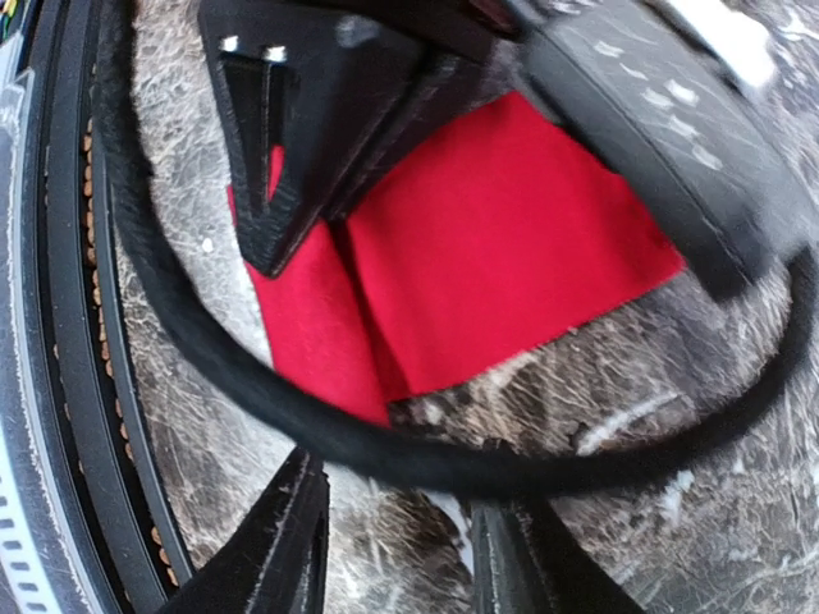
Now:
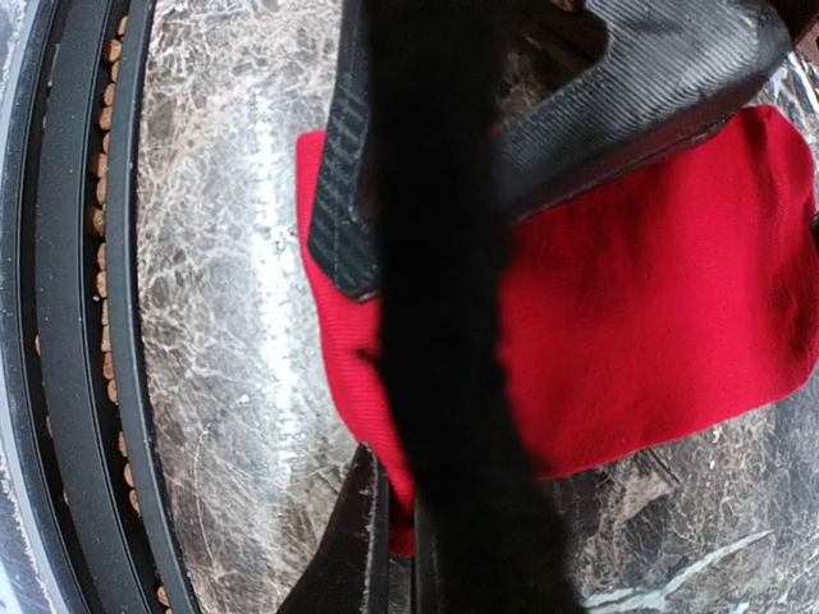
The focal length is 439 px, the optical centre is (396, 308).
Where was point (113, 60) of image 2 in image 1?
[87, 150]
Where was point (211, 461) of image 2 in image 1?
[174, 394]
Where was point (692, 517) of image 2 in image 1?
[573, 382]
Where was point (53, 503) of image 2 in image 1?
[70, 470]
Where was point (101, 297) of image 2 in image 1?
[97, 305]
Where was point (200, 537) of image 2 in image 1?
[173, 462]
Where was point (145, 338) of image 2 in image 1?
[126, 319]
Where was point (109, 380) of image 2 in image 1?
[106, 360]
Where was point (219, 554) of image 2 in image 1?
[187, 472]
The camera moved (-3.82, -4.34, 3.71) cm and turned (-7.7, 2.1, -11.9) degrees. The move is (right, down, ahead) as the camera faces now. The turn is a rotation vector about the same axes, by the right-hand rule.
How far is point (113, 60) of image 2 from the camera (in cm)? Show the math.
Same point in image 1: (87, 150)
Lens distortion: too large to triangulate
Depth ≈ 10.5 cm
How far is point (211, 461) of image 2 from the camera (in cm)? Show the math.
Same point in image 1: (174, 394)
Lens distortion: too large to triangulate
Depth ≈ 9.8 cm
